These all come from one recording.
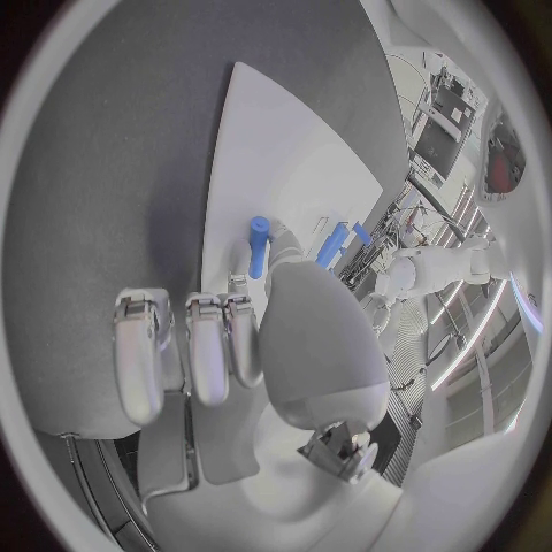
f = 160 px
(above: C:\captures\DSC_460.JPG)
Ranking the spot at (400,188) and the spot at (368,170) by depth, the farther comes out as the spot at (400,188).
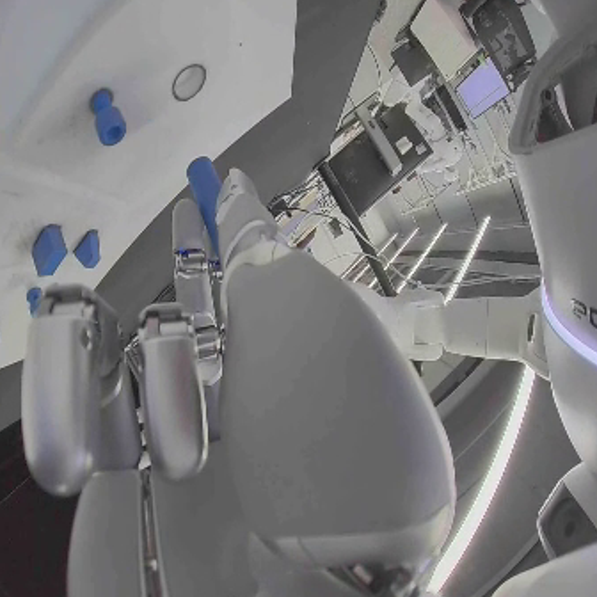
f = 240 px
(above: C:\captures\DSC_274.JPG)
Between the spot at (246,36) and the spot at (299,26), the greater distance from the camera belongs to the spot at (299,26).
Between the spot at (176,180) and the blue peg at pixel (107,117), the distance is 0.12 meters.
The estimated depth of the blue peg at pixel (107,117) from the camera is 0.07 meters.
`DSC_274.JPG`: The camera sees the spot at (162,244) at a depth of 0.29 meters.
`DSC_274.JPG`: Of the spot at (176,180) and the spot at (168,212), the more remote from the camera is the spot at (168,212).
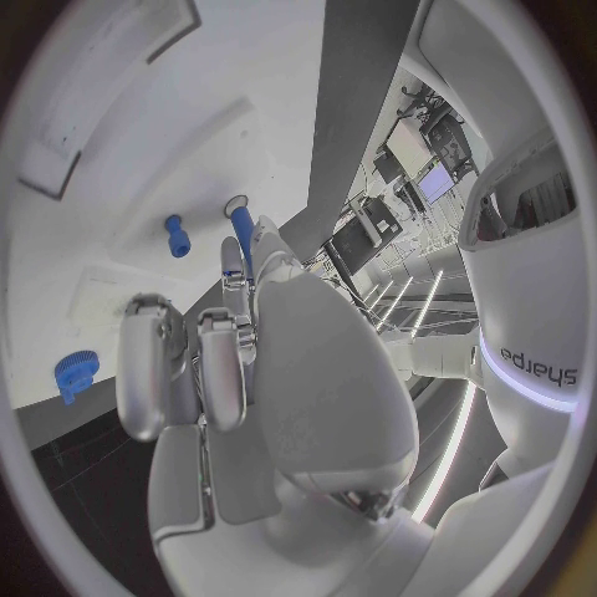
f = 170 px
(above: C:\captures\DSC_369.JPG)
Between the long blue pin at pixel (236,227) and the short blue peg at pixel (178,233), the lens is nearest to the short blue peg.
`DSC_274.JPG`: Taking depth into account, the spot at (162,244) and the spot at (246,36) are 0.25 meters apart.
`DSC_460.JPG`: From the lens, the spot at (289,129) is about 0.08 meters away.
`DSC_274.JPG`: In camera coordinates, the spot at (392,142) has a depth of 1.18 meters.
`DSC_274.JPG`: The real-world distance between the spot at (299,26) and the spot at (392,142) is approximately 1.29 meters.
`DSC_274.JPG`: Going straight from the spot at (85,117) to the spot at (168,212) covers 0.16 meters.
